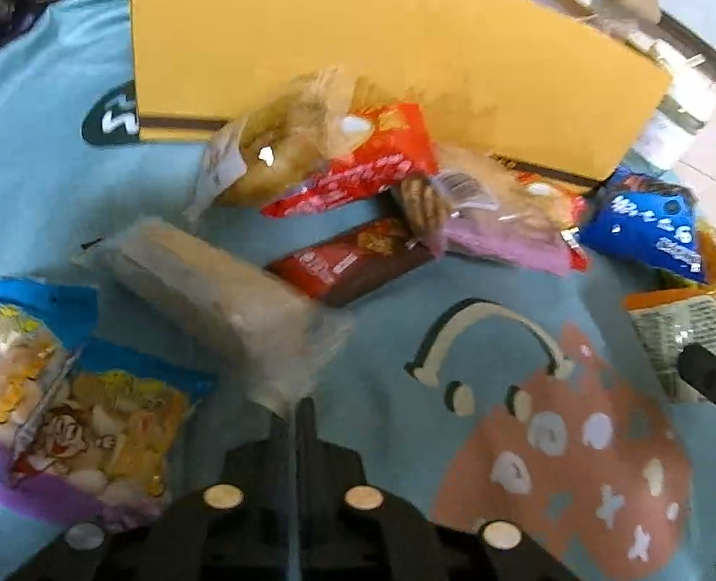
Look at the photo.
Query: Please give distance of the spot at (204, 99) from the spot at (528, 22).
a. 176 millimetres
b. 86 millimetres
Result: a
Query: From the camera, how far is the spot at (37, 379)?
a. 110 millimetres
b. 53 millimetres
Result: a
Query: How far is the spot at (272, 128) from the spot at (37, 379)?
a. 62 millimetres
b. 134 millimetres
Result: b
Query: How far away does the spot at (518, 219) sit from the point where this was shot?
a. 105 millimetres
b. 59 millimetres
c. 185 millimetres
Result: c
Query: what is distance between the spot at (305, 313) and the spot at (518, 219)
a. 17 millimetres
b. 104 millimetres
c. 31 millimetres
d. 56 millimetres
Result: b
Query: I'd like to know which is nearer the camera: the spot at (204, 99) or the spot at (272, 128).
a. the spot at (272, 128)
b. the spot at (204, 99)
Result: a
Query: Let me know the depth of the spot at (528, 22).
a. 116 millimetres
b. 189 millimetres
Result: b
